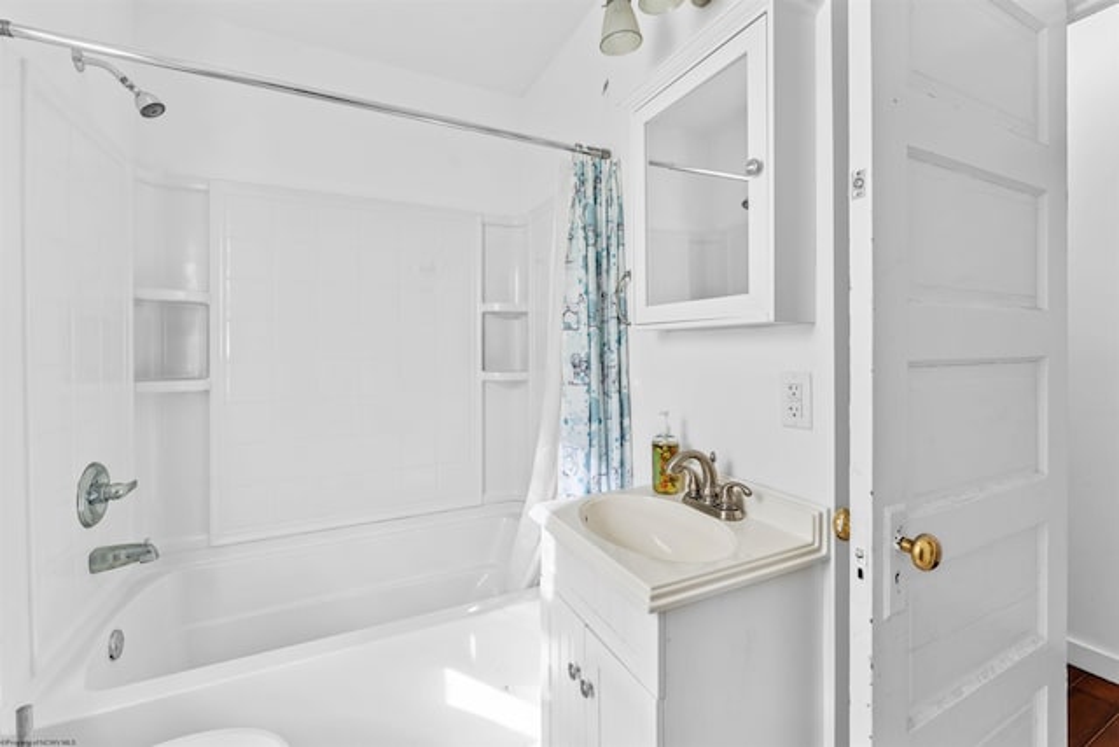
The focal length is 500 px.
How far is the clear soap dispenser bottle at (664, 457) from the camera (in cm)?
135.5
